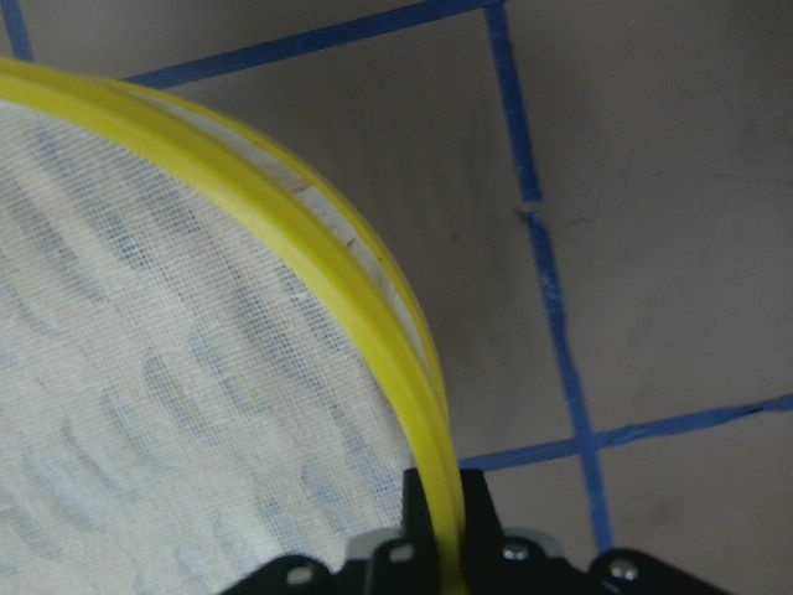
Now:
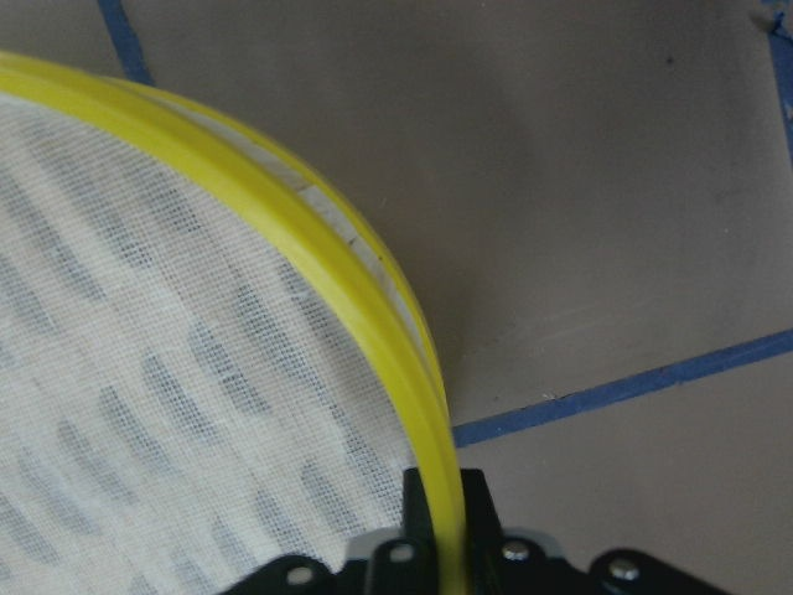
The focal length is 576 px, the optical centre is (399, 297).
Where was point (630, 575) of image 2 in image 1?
on the gripper
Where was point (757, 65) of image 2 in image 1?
[521, 245]
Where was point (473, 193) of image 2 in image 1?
hidden
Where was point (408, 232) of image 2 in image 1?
hidden
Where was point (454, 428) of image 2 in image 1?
hidden
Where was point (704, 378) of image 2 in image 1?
hidden
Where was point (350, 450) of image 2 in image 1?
moved
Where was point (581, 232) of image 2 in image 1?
hidden
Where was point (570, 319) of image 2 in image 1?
hidden
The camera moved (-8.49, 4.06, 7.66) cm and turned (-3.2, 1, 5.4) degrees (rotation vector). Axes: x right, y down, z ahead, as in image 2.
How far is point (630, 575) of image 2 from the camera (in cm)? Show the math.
Match in image 1: it moves with the camera, so can't triangulate
Depth ≈ 10.3 cm
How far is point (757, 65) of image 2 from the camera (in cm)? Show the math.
Match in image 1: (521, 245)
Lens distortion: small
Corrected for the turn = (521, 245) rotated by (3.2, -1, -5.4) degrees = (504, 202)
Parallax in x = 504 - 757 = -253 px
Pixels from centre = 504 - 399 = 105 px
Depth = (focal length * move right - pixels from centre * move ahead) / parallax = (576 * (-8.49) - 105 * 7.66) / (-253) = (-4890.24 - 804.3) / (-253) = -5694.54 / (-253) = 22.5 cm
